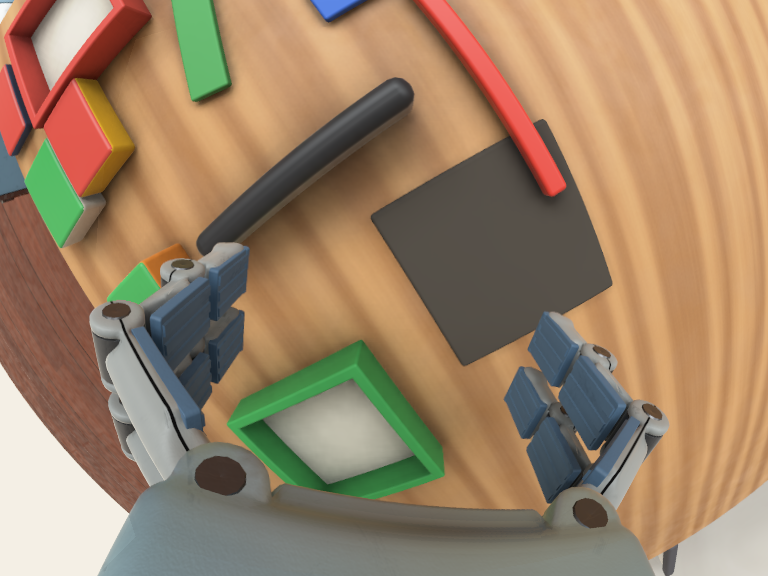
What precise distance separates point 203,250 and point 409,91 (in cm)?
14.0

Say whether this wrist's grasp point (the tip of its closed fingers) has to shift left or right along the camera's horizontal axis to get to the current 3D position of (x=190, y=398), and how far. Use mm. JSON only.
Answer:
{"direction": "left", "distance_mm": 37}

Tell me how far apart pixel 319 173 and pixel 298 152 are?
20 mm

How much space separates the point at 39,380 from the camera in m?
1.38

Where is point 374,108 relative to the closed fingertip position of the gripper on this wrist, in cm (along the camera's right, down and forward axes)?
(-0.7, -10.3, 1.2)

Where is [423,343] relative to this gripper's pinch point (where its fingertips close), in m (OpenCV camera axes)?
(0.026, 0.022, 0.113)

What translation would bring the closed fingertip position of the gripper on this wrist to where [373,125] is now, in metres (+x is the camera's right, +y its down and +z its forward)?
(-0.007, -0.096, 0.018)

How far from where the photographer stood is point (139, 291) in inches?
8.04

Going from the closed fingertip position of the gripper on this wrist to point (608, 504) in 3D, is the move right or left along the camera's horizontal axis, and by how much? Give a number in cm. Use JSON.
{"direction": "right", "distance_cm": 4.0}

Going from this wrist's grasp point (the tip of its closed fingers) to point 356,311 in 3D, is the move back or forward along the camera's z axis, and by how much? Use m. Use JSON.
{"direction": "forward", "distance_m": 0.107}

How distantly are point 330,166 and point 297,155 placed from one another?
0.03 metres

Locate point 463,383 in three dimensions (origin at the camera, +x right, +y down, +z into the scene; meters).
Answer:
(0.061, 0.073, 0.271)

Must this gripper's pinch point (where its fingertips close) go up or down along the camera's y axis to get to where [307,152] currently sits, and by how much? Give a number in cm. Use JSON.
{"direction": "up", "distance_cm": 8.4}

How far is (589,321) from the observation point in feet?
0.81

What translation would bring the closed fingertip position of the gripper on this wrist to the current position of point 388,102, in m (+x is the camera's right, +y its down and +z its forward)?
(0.000, -0.106, 0.011)

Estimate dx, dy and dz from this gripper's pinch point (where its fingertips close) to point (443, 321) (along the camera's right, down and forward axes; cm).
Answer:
(3.9, 0.5, 10.2)

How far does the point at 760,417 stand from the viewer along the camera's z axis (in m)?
0.28

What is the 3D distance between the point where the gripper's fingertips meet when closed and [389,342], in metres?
0.12

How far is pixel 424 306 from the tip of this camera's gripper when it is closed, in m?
0.10

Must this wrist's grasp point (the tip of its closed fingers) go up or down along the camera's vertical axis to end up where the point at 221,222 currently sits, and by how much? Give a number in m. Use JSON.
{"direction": "up", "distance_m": 0.054}
